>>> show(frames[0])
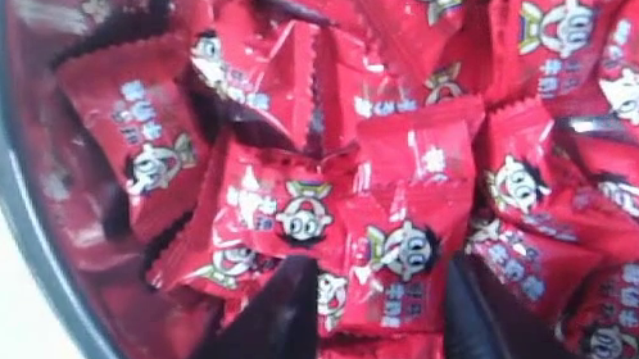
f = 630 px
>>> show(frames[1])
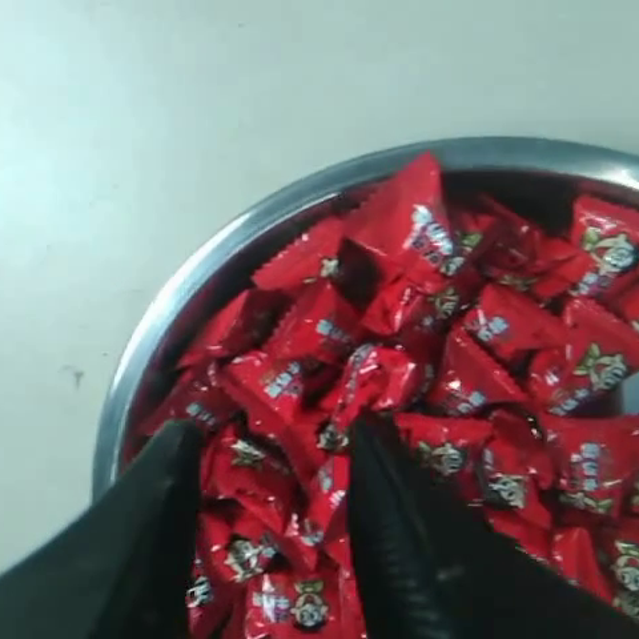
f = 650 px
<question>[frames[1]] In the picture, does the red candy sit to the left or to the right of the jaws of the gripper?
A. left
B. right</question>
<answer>B.</answer>
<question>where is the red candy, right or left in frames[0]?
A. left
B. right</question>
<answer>A.</answer>
